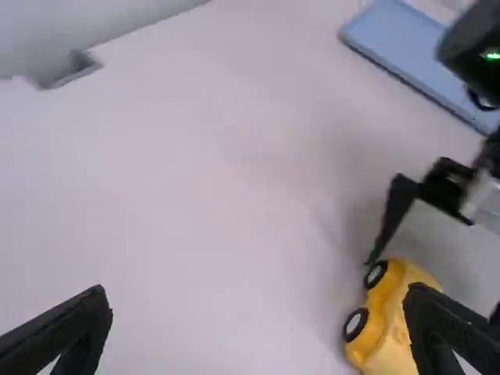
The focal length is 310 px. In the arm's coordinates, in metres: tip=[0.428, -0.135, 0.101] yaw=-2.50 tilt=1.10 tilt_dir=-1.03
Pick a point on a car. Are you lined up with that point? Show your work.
Car: pixel (391, 312)
Spot straight below the gripper: (217, 360)
Gap right in the image: about 0.118 m
Gap up in the image: about 0.029 m
Image right, in the arm's axes = (cos(yaw), sin(yaw)) = (cos(-2.50), sin(-2.50)) = (-0.801, -0.598)
Image up, in the arm's axes = (-sin(yaw), cos(yaw)) = (0.598, -0.801)
Move = gap right * image right + gap up * image up = 0.118 * (-0.801, -0.598) + 0.029 * (0.598, -0.801) = (-0.077, -0.094) m
New position = tip + move = (0.428, -0.135) + (-0.077, -0.094) = (0.351, -0.229) m
Distance to move = sqrt((-0.077)^2 + (-0.094)^2) = 0.122 m
Lined up (within 0.02 m)? 0.122 >= 0.02, so no
